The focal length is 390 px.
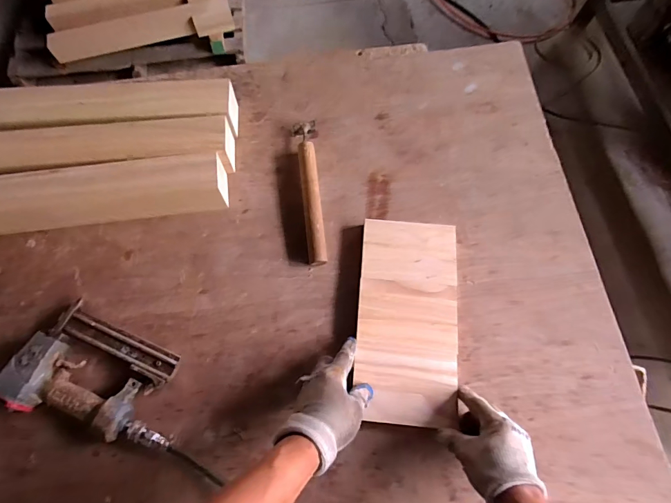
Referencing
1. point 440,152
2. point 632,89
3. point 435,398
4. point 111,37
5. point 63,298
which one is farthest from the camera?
point 632,89

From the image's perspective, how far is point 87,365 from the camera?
0.596 metres

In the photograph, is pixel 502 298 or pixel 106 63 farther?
pixel 106 63

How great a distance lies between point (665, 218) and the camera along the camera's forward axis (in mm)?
1751

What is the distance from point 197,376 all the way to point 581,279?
25.15 inches

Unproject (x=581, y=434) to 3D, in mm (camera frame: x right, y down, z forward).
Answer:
(354, 266, 589)

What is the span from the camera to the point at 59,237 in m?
0.663

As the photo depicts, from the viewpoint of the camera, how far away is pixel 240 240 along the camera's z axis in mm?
677

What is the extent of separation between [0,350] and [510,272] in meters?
0.855

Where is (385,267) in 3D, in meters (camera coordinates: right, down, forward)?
(0.080, 0.026, 0.642)

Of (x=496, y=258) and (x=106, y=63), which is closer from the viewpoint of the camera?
(x=496, y=258)

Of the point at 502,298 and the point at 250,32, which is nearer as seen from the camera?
the point at 502,298

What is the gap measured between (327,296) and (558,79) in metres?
2.022

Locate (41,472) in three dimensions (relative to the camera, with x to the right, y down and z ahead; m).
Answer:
(-0.436, 0.328, 0.548)

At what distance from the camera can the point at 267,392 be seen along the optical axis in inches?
23.74

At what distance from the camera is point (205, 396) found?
59.0 cm

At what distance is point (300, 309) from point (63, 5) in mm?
1844

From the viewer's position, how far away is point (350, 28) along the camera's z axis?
6.793ft

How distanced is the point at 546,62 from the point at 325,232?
1972mm

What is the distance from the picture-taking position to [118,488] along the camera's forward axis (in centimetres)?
54.6

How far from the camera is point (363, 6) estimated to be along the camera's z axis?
2088mm

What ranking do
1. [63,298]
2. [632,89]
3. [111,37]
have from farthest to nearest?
[632,89]
[111,37]
[63,298]

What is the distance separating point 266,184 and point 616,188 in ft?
5.640
